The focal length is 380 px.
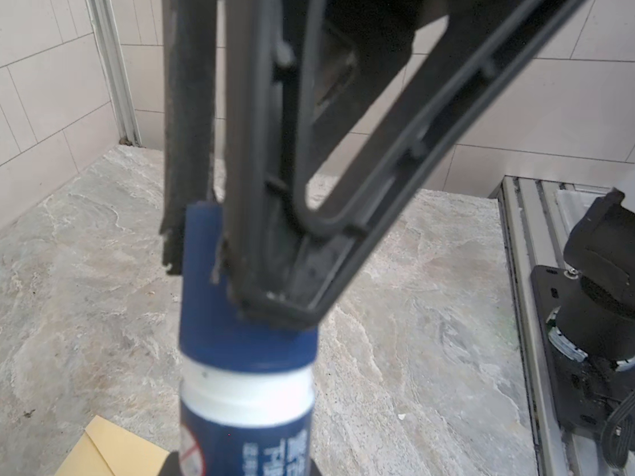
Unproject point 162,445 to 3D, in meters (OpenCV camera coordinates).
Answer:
(-0.139, 0.174, 0.315)

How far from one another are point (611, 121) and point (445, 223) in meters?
0.255

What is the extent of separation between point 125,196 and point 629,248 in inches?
24.17

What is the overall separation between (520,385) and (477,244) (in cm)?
20.3

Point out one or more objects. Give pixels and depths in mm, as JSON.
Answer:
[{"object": "glue stick", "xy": [246, 422], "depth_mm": 61}]

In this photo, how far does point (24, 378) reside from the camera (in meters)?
0.339

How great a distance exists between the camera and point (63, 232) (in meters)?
0.521

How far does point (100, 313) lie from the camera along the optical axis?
41.5 centimetres

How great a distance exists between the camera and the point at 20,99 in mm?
543

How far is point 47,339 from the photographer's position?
0.379 metres

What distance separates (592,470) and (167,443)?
0.347 m

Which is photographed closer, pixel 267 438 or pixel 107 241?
pixel 267 438

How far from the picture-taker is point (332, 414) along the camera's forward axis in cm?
35.9

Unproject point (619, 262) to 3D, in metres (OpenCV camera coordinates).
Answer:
(0.220, 0.018, 0.348)

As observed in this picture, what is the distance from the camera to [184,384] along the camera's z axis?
0.064m

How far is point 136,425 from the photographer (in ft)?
1.060

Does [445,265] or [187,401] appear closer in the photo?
[187,401]
